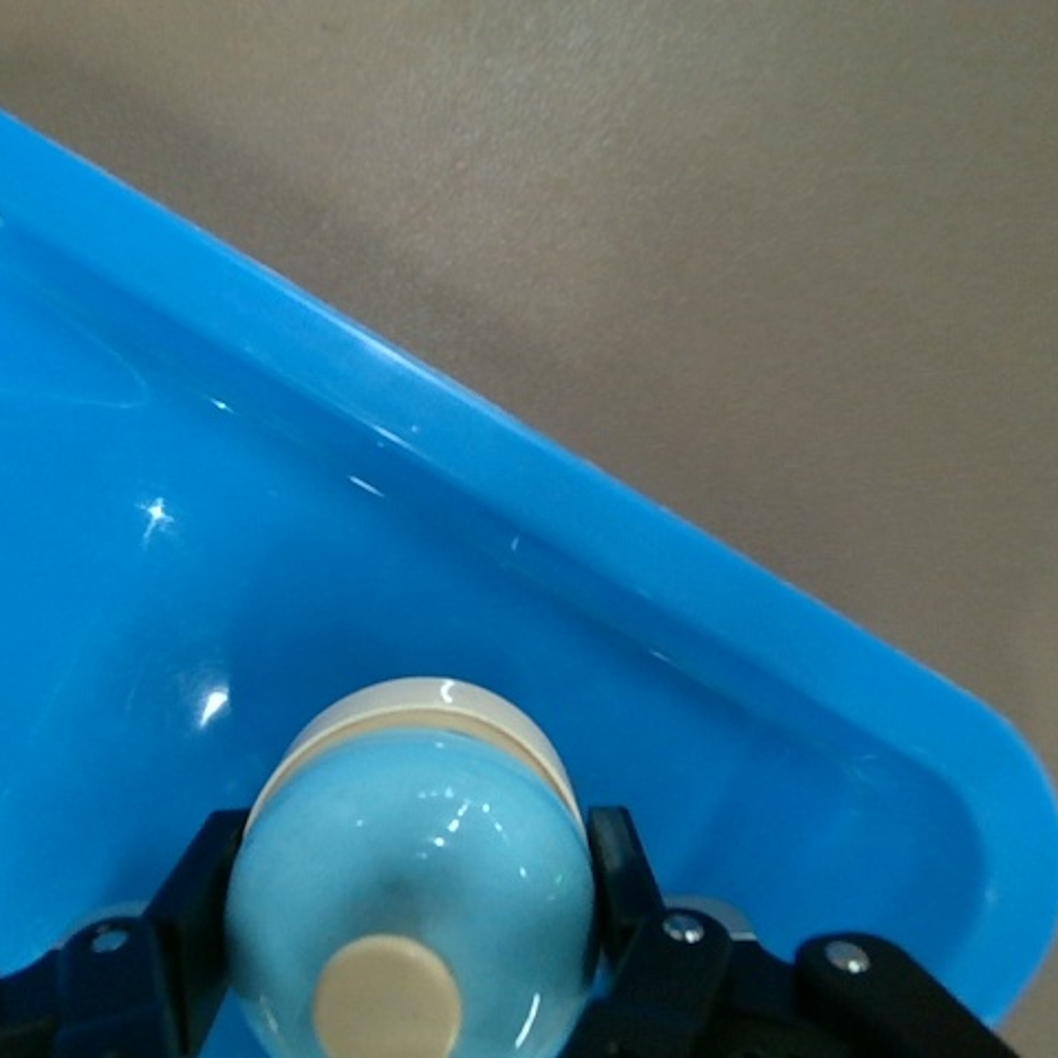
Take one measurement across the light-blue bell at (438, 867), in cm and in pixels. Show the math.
Physical size: about 5.3 cm
Endpoints: (234, 867), (591, 867)
Size in the image = 591 - 234 = 357 px
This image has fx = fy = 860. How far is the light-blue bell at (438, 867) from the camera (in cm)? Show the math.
Distance from the camera = focal length * physical size / size in the image = 860 * 5.3 / 357 = 12.8 cm
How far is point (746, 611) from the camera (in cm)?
14.4
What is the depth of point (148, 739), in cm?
17.6
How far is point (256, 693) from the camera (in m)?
0.175
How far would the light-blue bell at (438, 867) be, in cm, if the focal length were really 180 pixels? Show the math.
Distance from the camera = focal length * physical size / size in the image = 180 * 5.3 / 357 = 2.7 cm
